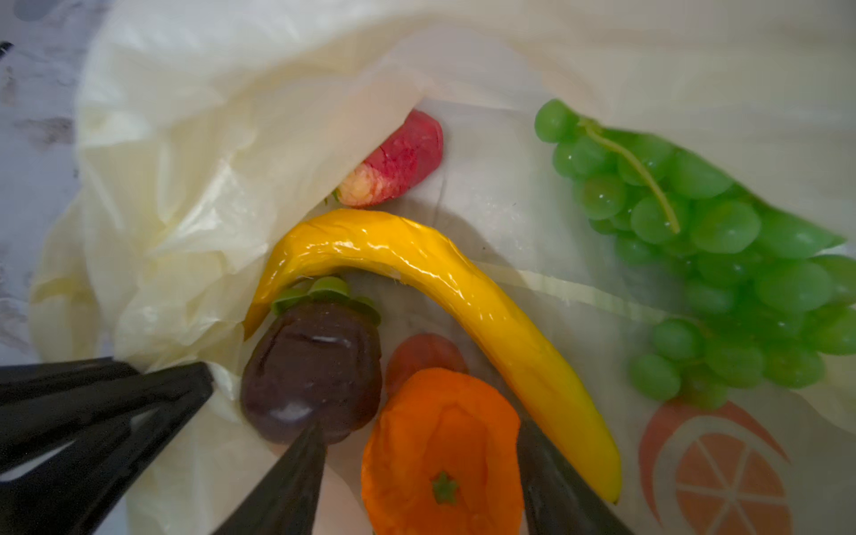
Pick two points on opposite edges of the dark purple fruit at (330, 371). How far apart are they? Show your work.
Actual size ~ 5.0 cm
Opposite edges: (243, 373), (382, 371)
Size in the image = sqrt((382 - 243)**2 + (373 - 371)**2) = 139 px
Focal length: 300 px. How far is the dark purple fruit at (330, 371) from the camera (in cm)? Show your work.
Distance = focal length * actual size / size in the image = 300 * 5.0 / 139 = 10.8 cm
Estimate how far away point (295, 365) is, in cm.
10.7
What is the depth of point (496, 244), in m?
0.17
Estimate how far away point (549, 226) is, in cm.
16.5
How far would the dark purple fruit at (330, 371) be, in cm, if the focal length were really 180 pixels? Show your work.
Distance = focal length * actual size / size in the image = 180 * 5.0 / 139 = 6.5 cm
